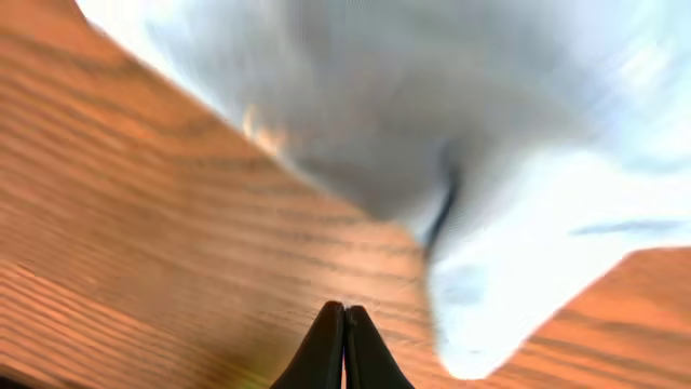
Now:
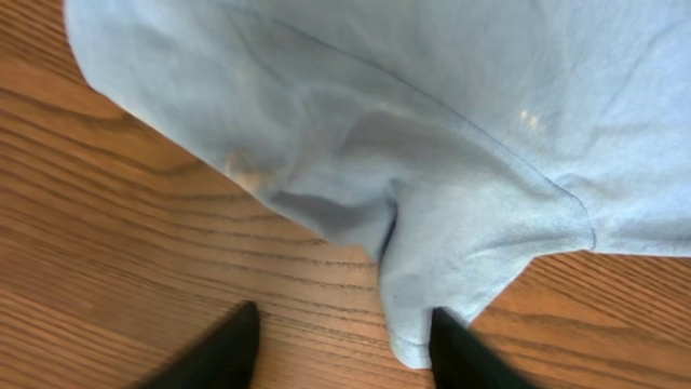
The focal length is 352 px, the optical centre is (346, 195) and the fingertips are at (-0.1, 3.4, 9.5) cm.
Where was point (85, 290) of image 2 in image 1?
[90, 265]
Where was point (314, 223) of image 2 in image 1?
[350, 195]
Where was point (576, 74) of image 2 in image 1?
out of view
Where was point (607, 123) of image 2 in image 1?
out of view
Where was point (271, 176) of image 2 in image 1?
[300, 136]
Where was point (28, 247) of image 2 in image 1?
[29, 215]
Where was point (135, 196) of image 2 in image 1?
[141, 157]
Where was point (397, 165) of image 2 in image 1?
[460, 126]
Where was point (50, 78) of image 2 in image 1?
[41, 11]
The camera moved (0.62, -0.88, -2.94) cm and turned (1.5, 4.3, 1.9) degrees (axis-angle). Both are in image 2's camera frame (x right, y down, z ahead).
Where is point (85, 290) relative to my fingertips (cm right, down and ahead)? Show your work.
Match in image 1: (90, 265)
Lens distortion: small
Corrected for the turn = (90, 265) rotated by (-1.5, -4.3, -1.9) degrees = (48, 289)
Disparity in x = 48 − 85 = -37 px
Pixels from centre = 48 − 346 = -298 px
Depth = (focal length × move right − pixels from centre × move ahead) / disparity = (352 × 0.62 − (-298) × (-2.94)) / (-37) = (218.24 − 876.12) / (-37) = -657.88 / (-37) = 17.8 cm
Right of the camera ≈ -13.4 cm
Down from the camera ≈ 4.9 cm
Offset = (right, down, depth) − fingertips = (-13.4, 4.9, 17.8) − (-0.1, 3.4, 9.5) = (-13.3, 1.5, 8.3) cm
Would closing now pinch that exact spot? no
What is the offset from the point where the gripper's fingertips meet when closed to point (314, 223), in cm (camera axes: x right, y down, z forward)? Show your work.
Match in image 1: (350, 195)
Lens distortion: small
Corrected for the turn = (350, 195) rotated by (-1.5, -4.3, -1.9) degrees = (324, 205)
Disparity in y = 205 − 223 = -18 px
Pixels from centre = 205 − 195 = 10 px
Depth = (focal length × move down − pixels from centre × move ahead) / disparity = (352 × (-0.88) − 10 × (-2.94)) / (-18) = (-309.76 − (-29.4)) / (-18) = -280.36 / (-18) = 15.6 cm
Right of the camera = (x − centre x) × depth / focal length = (314 − 346) × 15.6 / 352 = -1.4 cm
Down from the camera = (y − centre y) × depth / focal length = (223 − 195) × 15.6 / 352 = 1.2 cm
Offset = (right, down, depth) − fingertips = (-1.4, 1.2, 15.6) − (-0.1, 3.4, 9.5) = (-1.3, -2.2, 6.1) cm
Would closing now pinch that exact spot? no
